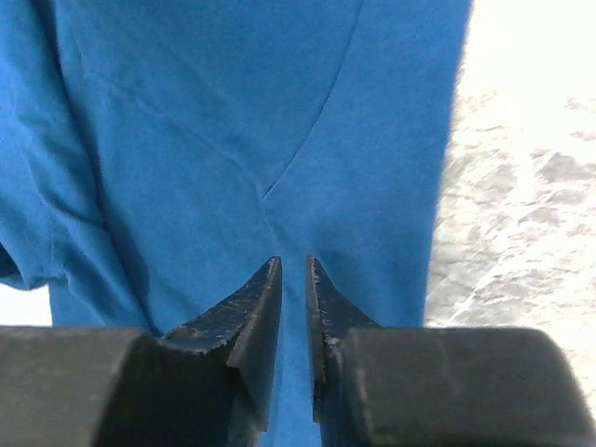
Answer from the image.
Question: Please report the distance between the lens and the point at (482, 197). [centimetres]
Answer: ~16.3 cm

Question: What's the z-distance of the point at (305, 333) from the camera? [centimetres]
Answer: ~18.7 cm

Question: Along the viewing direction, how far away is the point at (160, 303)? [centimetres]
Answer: ~21.3 cm

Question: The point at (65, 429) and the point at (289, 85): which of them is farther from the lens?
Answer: the point at (289, 85)

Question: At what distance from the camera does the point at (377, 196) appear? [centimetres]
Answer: ~16.8 cm

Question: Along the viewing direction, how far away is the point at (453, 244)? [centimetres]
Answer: ~17.0 cm

